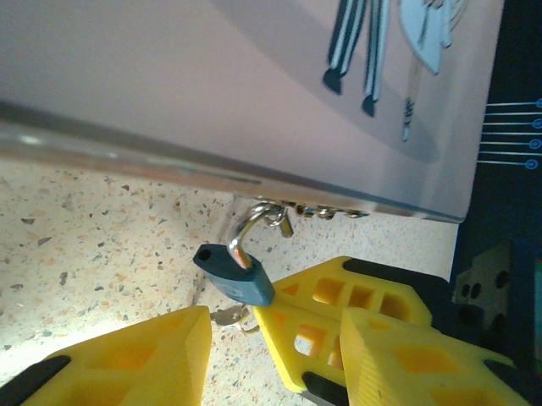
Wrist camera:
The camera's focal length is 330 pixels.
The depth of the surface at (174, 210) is 13.4 cm.
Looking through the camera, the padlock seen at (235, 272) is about 11.2 cm away.
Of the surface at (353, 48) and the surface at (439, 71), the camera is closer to the surface at (353, 48).
